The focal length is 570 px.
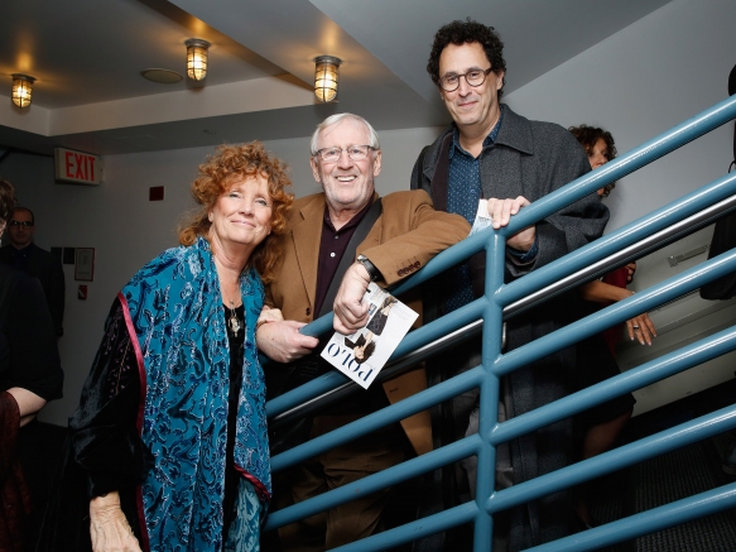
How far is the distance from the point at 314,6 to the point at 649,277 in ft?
7.64

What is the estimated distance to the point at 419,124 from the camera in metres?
4.13

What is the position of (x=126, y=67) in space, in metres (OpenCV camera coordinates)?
(-1.75, -1.51, 4.13)

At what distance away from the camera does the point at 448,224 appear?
4.95 ft

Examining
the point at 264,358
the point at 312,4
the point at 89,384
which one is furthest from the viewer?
the point at 312,4

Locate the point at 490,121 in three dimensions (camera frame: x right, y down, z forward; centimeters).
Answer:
(40, -50, 184)

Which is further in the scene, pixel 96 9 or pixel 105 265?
pixel 105 265

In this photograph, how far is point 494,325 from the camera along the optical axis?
134 centimetres

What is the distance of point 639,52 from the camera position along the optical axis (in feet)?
10.7

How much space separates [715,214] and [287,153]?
3996mm

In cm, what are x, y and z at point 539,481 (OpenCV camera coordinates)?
(39, 47, 130)

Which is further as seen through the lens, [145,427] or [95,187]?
[95,187]

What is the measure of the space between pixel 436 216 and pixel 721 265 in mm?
705

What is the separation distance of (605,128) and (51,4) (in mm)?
3231

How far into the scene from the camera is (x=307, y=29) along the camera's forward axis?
2820 mm

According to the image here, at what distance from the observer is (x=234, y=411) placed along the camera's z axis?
163 centimetres

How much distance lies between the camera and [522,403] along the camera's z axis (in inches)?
61.2

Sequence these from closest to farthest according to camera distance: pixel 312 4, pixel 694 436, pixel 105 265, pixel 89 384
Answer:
pixel 694 436, pixel 89 384, pixel 312 4, pixel 105 265

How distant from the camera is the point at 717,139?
312cm

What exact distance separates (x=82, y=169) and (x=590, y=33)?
4880 mm

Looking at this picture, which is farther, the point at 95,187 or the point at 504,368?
the point at 95,187

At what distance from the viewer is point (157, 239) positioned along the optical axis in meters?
5.53

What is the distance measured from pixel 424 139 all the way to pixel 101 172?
3685 mm
